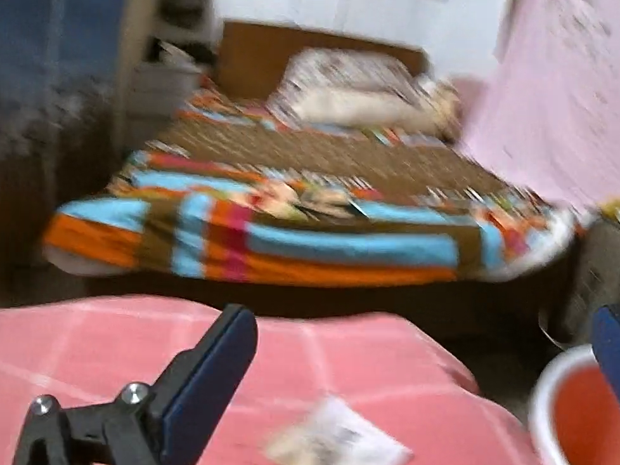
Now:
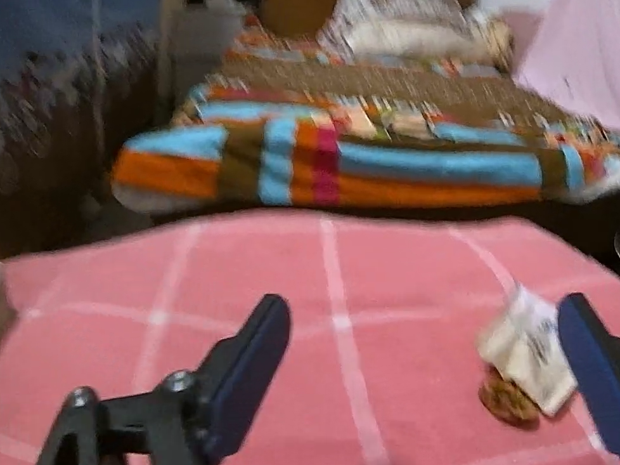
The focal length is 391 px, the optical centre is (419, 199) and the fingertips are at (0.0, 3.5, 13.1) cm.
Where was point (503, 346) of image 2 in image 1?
[290, 451]
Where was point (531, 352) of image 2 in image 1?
[317, 459]
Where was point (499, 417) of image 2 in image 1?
out of view
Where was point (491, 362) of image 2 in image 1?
[277, 464]
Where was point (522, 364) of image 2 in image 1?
out of view
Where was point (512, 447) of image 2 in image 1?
out of view
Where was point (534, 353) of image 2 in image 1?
[319, 460]
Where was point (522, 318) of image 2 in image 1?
[321, 426]
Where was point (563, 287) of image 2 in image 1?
[386, 395]
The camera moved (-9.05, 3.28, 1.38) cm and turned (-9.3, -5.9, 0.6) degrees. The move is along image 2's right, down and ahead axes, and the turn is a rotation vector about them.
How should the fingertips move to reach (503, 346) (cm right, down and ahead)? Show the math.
Match in image 1: (290, 451)
Lens distortion: too large to triangulate
Estimated depth ≈ 17.8 cm
Right of the camera ≈ 4.1 cm
Down from the camera ≈ 7.1 cm
From the fingertips = (right, down, depth) - fingertips = (4.1, 7.1, 17.8) - (0.0, 3.5, 13.1) = (4.1, 3.6, 4.7) cm
If I closed now, would that point be between the fingertips? no
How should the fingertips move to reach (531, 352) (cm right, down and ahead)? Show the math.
Match in image 1: (317, 459)
Lens distortion: too large to triangulate
Estimated depth ≈ 17.7 cm
Right of the camera ≈ 5.6 cm
Down from the camera ≈ 7.5 cm
From the fingertips = (right, down, depth) - fingertips = (5.6, 7.5, 17.7) - (0.0, 3.5, 13.1) = (5.6, 4.0, 4.6) cm
If I closed now, would that point be between the fingertips? no
